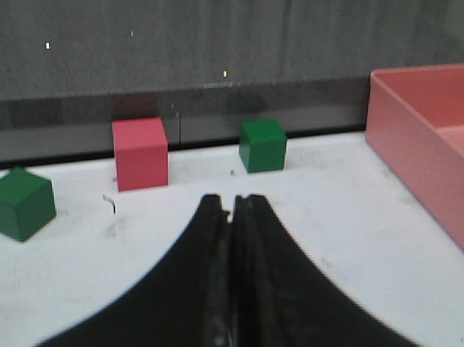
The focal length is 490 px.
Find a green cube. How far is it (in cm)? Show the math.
Location: (17, 200)
Edges: (3, 177), (37, 229)
Apparent size = √((37 - 3)² + (229 - 177)²) = 62 px
Real size ≈ 6.4 cm
Distance from the camera = focal length × real size / apparent size = 490 × 6.4 / 62 = 50.6 cm
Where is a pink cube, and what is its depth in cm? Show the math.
Location: (140, 138)
Edges: (138, 119), (144, 186)
Apparent size = √((144 - 138)² + (186 - 119)²) = 67 px
Real size ≈ 8.2 cm
Distance from the camera = focal length × real size / apparent size = 490 × 8.2 / 67 = 60.0 cm
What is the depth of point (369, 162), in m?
0.66
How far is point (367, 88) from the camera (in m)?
0.69
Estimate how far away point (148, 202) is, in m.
0.56
